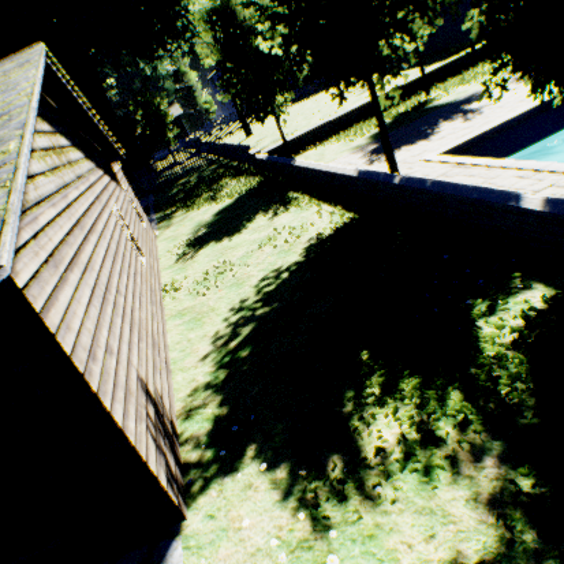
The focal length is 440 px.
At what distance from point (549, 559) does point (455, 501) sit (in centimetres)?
75

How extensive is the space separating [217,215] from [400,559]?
14.9 meters

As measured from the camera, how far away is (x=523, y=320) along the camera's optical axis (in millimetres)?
5525

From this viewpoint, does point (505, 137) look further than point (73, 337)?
Yes

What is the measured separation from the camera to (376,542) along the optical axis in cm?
376

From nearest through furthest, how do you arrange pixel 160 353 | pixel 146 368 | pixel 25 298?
pixel 25 298
pixel 146 368
pixel 160 353

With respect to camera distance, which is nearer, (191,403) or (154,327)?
(191,403)

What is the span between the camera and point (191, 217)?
738 inches

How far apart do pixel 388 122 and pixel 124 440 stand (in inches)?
739

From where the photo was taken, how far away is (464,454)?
4223 millimetres

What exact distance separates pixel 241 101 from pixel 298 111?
24.3 metres

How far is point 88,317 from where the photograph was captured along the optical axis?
4715 millimetres

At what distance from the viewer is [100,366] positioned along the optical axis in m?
4.34

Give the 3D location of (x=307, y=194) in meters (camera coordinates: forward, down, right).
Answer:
(14.51, -2.83, 0.79)

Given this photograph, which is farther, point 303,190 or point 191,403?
point 303,190

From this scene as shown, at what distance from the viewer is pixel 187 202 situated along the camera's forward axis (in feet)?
72.7

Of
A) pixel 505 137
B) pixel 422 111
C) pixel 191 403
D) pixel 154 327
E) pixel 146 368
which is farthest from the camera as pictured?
pixel 422 111

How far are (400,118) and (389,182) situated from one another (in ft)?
36.7

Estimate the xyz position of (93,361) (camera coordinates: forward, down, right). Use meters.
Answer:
(4.23, 0.80, -1.90)

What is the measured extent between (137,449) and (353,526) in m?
2.18

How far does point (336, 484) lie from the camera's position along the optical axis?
441 cm

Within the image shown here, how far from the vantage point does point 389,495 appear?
4.11 metres

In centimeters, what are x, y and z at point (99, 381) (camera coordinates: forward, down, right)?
(410, 98, -180)
